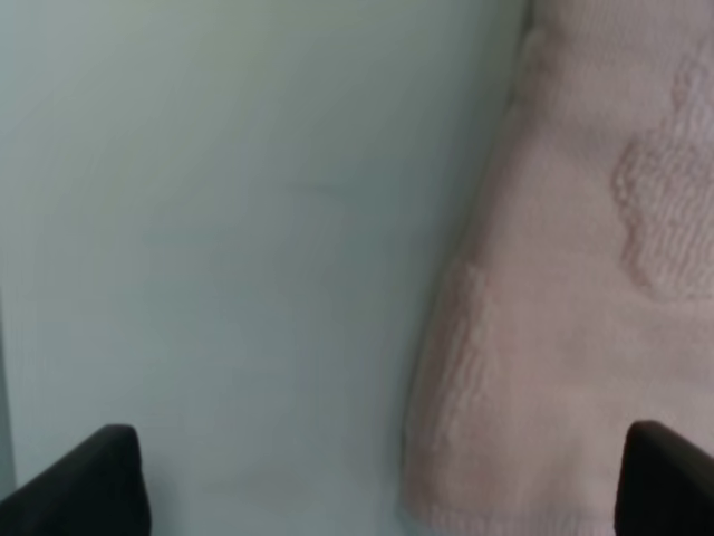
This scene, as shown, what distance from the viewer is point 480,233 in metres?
0.12

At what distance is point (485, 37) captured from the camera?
11.8 centimetres

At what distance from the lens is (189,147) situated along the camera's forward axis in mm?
124

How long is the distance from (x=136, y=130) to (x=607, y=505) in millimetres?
116

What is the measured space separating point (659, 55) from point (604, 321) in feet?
0.15

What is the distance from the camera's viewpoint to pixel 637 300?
126mm

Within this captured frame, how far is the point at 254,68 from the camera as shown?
120 mm

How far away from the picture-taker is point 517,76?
4.63 inches

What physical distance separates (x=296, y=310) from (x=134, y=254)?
33mm

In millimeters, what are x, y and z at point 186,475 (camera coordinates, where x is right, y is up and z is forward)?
(-36, -43, 143)

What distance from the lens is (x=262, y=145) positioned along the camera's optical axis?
4.88 inches

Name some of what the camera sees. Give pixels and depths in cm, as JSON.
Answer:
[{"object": "towel", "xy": [581, 314], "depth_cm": 12.6}]

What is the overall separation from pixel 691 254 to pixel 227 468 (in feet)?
0.33

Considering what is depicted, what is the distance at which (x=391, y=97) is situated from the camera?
0.397ft

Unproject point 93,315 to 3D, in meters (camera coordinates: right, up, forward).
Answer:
(-0.052, -0.009, 0.134)
